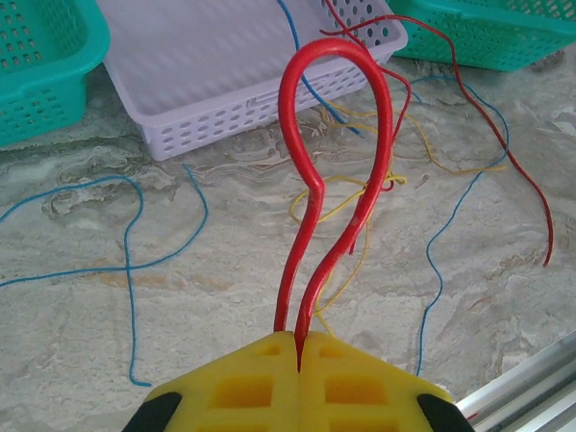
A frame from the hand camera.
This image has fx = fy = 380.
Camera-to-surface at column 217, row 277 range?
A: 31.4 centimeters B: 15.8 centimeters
A
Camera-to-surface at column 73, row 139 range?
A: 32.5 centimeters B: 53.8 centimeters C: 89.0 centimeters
A
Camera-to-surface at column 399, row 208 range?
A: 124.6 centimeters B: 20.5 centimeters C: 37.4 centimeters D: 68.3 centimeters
C
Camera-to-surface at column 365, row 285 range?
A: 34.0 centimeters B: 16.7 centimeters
A
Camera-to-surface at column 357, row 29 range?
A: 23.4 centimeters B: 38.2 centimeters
B
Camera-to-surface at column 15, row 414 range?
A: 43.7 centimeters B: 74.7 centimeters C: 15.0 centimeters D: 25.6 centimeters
D
